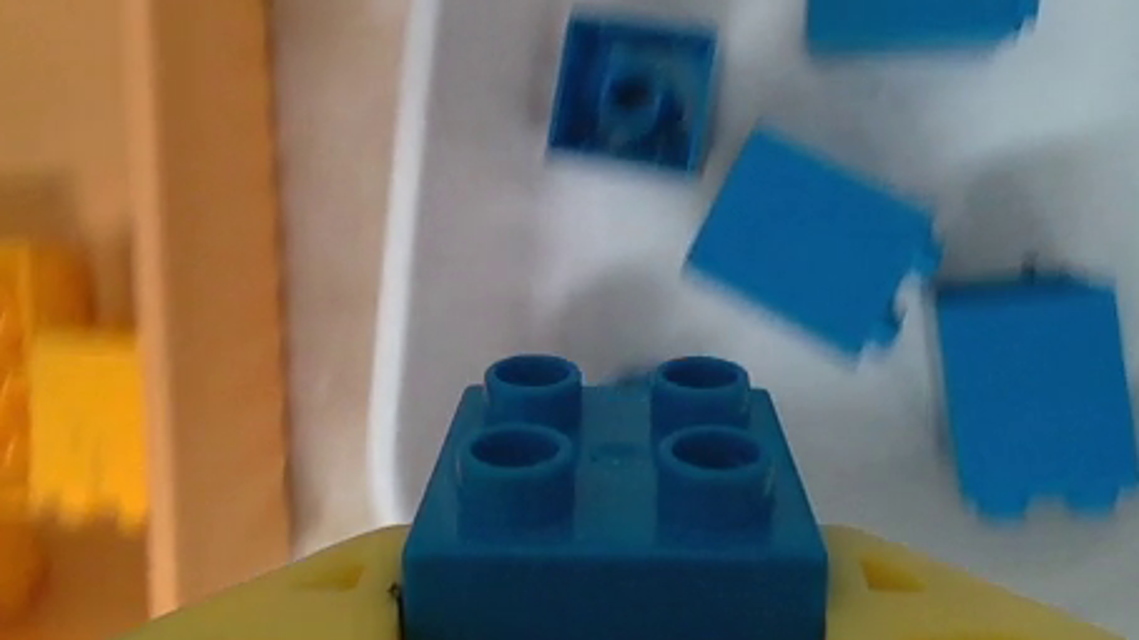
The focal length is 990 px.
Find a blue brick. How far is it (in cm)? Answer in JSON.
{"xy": [615, 565], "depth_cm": 6.7}
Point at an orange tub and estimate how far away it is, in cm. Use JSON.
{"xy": [36, 23], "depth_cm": 26.3}
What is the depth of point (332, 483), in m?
0.250
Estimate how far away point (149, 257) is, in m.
0.185
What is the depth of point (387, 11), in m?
0.245
